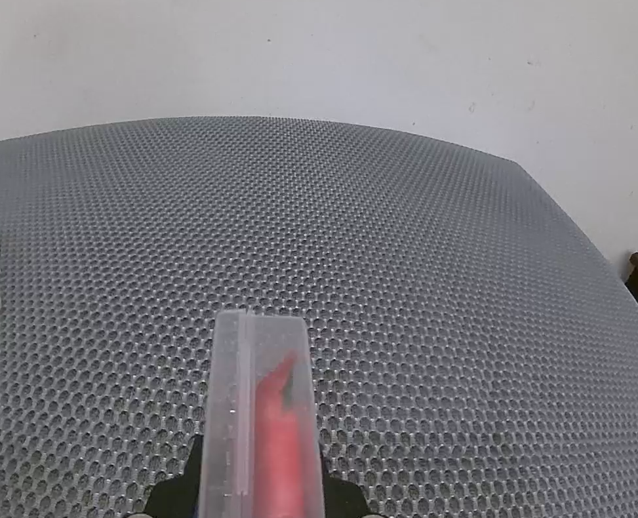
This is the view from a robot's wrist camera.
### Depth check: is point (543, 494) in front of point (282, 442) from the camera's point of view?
no

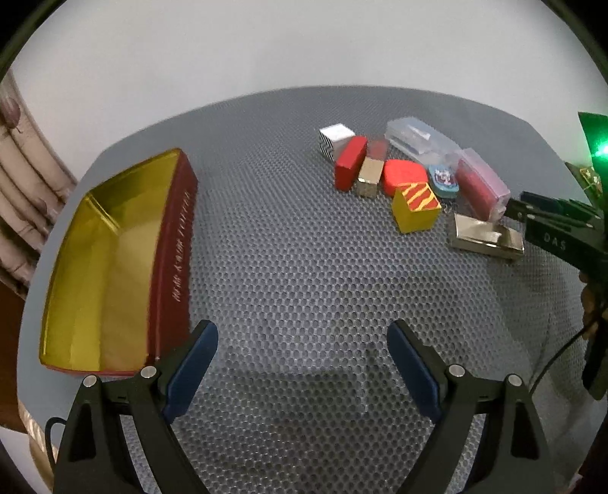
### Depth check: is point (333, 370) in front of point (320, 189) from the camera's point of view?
yes

